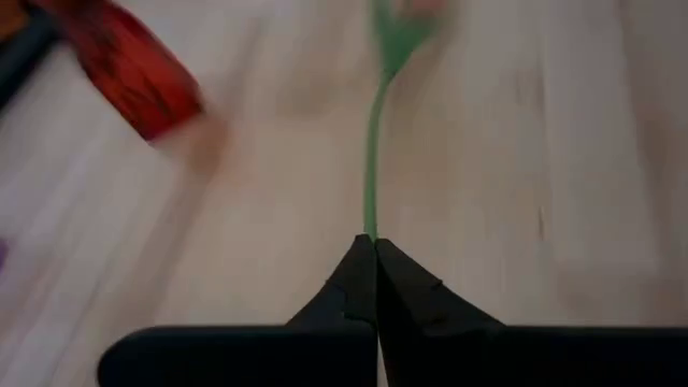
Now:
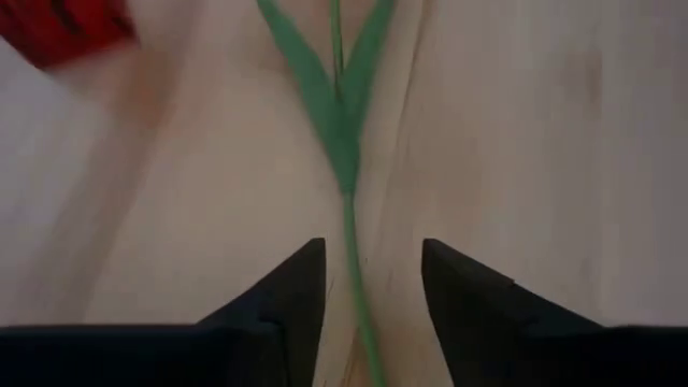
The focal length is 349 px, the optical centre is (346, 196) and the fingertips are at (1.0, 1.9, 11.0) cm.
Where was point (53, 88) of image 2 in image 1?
[152, 153]
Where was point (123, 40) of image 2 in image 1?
[195, 114]
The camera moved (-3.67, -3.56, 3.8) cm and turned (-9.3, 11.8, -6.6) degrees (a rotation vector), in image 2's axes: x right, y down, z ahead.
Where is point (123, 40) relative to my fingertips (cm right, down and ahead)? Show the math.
In image 1: (195, 114)
Lens distortion: small
With the camera's turn undone = (195, 114) rotated by (9.3, -11.8, 6.6) degrees = (103, 11)
Parallax in y = 11 − 40 = -29 px
Pixels from centre = 11 − 196 = -185 px
Depth = (focal length × move down − pixels from centre × move ahead) / parallax = (349 × (-3.56) − (-185) × 3.8) / (-29) = (-1242.44 − (-703)) / (-29) = -539.44 / (-29) = 18.6 cm
Right of the camera ≈ -12.1 cm
Down from the camera ≈ -8.4 cm
From the fingertips = (right, down, depth) − fingertips = (-12.1, -8.4, 18.6) − (1.0, 1.9, 11.0) = (-13.1, -10.3, 7.6) cm
Between the fingers? no
